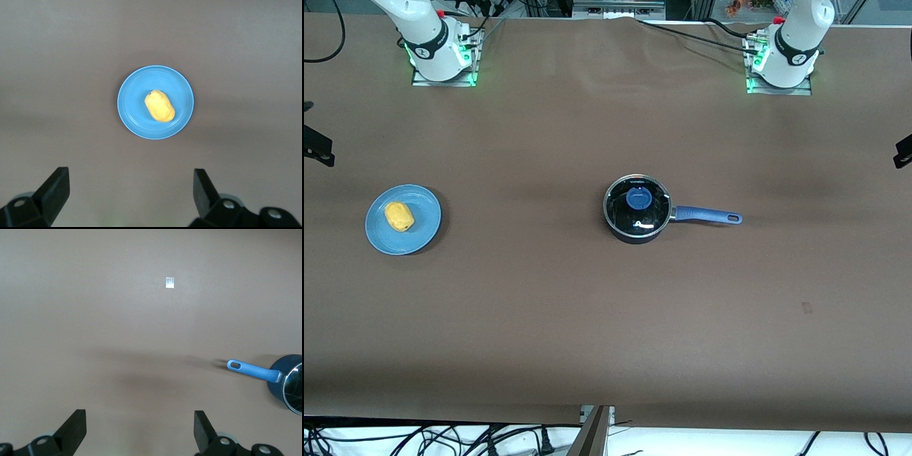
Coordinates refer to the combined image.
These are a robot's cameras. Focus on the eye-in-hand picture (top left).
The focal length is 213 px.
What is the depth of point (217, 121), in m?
0.579
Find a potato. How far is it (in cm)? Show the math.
Position in the image: (159, 105)
Edges: (151, 91), (167, 121)
Span in pixels = √((167 - 151)² + (121 - 91)²) = 34 px
Real span ≈ 8.7 cm
Depth = focal length · real span / span in pixels = 213 · 8.7 / 34 = 54.5 cm
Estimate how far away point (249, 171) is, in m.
0.610
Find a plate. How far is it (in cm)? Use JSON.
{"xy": [132, 101], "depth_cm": 56.5}
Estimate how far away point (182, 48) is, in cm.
53.8
